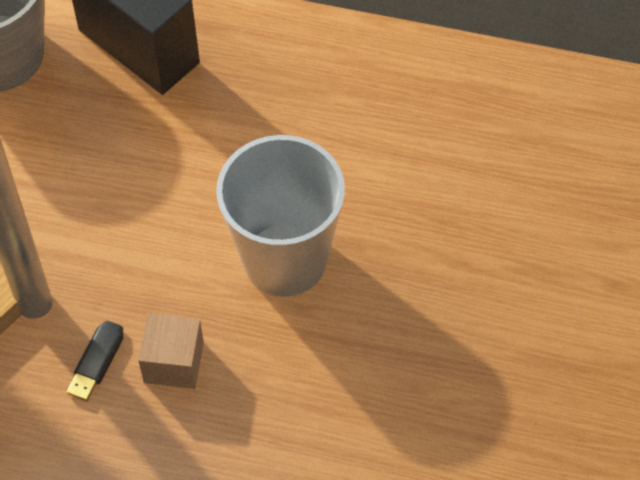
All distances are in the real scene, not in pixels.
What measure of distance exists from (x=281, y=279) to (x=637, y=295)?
204mm

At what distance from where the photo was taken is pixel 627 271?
978 mm

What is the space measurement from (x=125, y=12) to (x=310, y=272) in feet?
0.627

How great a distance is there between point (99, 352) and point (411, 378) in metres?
0.174

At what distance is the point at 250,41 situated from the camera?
1.061m

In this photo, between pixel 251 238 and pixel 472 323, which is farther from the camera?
pixel 472 323

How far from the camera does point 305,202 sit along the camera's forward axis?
3.182 ft

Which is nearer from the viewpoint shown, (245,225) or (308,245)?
(308,245)

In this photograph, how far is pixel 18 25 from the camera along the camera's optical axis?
3.232 ft

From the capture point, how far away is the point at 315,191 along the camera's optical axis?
0.956 metres

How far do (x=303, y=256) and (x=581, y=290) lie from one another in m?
0.167

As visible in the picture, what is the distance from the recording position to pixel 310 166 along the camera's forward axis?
942 mm

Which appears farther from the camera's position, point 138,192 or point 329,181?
point 138,192

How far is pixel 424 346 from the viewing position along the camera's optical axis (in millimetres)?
956

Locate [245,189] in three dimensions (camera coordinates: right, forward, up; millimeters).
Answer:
(-42, 951, 28)

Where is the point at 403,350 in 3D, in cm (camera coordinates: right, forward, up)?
(4.7, 95.5, -6.2)

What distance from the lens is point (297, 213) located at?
98.1 cm
